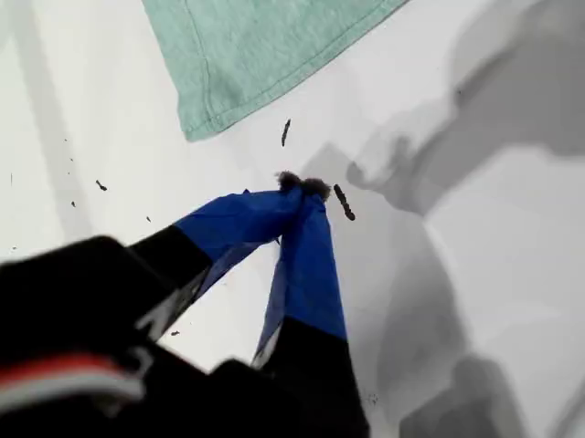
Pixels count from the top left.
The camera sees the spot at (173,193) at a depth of 23.4 cm.
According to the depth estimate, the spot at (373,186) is 16.9 cm from the camera.
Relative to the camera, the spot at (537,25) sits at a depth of 13.1 cm.
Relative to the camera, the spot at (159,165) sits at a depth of 23.7 cm.
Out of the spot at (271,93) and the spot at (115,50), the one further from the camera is the spot at (115,50).
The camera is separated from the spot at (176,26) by 21.5 cm.
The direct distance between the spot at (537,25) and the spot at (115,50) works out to 20.3 cm.
